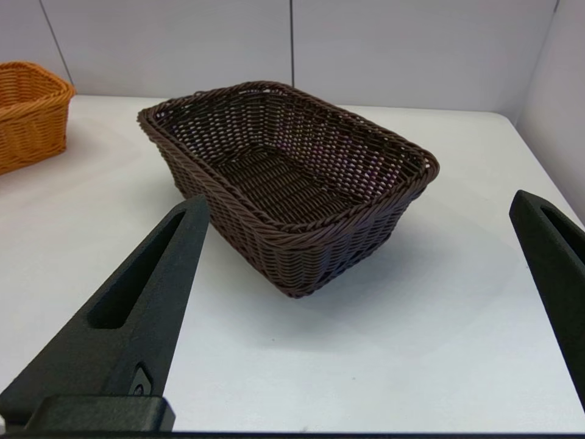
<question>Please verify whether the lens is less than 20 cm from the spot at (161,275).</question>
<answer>yep</answer>
